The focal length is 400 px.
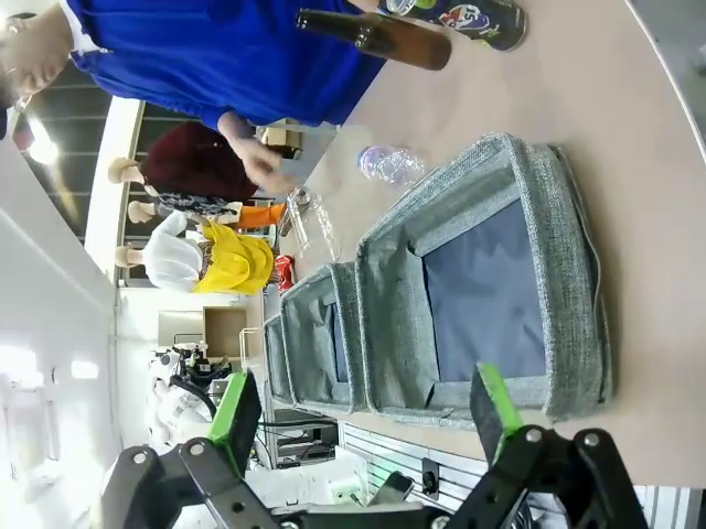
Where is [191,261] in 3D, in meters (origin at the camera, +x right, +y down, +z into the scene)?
(-1.080, -0.064, 2.509)

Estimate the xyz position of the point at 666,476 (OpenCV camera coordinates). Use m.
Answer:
(0.223, 0.147, 0.193)

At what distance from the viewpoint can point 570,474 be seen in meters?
0.086

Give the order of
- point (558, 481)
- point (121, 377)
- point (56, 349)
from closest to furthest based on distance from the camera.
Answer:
point (558, 481), point (56, 349), point (121, 377)

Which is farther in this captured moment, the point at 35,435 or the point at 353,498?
the point at 35,435

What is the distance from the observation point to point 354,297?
545mm

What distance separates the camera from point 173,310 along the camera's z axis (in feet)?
18.449

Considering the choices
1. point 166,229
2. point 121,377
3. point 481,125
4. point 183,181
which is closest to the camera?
point 481,125

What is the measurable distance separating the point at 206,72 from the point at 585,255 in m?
0.689

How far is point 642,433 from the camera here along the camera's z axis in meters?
0.222

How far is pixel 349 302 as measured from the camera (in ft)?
1.771

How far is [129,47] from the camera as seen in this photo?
0.563 meters

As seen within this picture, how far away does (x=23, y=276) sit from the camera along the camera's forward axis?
232.9 centimetres

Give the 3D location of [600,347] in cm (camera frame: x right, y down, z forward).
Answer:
(17.4, 5.4, 24.1)

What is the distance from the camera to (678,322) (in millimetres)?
205

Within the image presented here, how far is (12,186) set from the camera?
2038 mm

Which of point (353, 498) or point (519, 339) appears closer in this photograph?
point (519, 339)

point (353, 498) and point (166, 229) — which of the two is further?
point (166, 229)

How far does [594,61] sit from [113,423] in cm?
595.1

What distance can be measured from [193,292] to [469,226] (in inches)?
98.99

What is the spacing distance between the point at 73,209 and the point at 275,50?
226.56 inches

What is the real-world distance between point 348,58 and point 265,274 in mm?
2168

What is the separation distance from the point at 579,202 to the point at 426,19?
213mm
